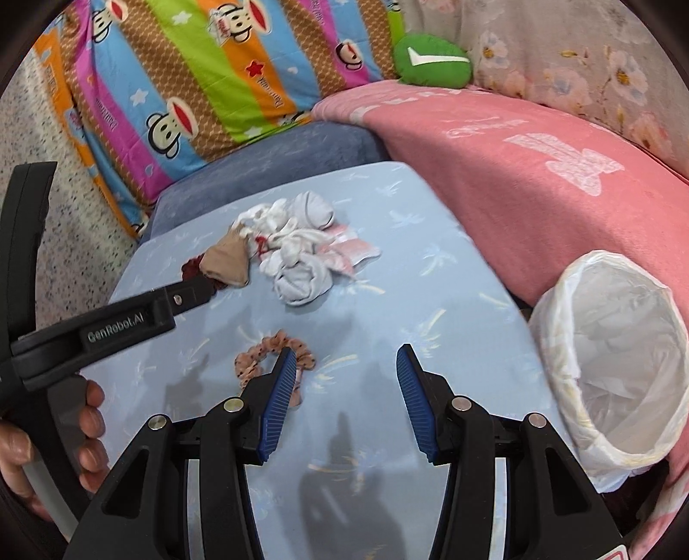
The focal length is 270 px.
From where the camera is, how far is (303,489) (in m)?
0.16

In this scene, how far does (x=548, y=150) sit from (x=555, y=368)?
0.42 m

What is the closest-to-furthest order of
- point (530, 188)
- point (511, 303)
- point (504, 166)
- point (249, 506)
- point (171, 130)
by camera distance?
point (249, 506), point (511, 303), point (530, 188), point (504, 166), point (171, 130)

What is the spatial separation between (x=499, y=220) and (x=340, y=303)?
1.110 feet

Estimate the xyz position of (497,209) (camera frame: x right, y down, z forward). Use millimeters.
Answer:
(264, -141, 398)

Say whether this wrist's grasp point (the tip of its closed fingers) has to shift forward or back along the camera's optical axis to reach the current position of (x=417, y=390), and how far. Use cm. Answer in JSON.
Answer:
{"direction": "back", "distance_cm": 3.9}

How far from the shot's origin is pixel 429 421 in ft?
0.24

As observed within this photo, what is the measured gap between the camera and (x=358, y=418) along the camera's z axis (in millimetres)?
189

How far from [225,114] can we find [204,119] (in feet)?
0.25

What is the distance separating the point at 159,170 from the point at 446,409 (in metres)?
1.04

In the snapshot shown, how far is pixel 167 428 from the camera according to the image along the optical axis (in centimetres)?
6.0

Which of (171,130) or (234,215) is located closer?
(234,215)

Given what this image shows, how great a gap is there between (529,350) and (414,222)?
0.687 feet

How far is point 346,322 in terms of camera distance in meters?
0.25

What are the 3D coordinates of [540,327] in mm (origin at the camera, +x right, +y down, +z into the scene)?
(175, 33, 194)

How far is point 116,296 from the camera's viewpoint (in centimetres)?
40.4

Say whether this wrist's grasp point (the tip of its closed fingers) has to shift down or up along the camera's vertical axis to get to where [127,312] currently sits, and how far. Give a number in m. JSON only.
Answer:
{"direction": "up", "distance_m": 0.027}

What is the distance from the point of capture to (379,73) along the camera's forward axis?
0.87 meters

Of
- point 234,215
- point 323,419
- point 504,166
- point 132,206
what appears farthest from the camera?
point 132,206

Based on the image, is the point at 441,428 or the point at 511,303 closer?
the point at 441,428

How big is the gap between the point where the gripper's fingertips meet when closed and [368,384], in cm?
8.8

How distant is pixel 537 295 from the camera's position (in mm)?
371

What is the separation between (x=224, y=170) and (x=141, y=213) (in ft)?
1.38

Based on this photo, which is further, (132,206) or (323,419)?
(132,206)

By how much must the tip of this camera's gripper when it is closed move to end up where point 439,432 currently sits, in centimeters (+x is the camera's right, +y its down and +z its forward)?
(2.7, 0.6, -6.0)

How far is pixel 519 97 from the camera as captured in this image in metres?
0.68

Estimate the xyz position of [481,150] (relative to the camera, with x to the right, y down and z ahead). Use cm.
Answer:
(23.3, -24.0, 37.2)
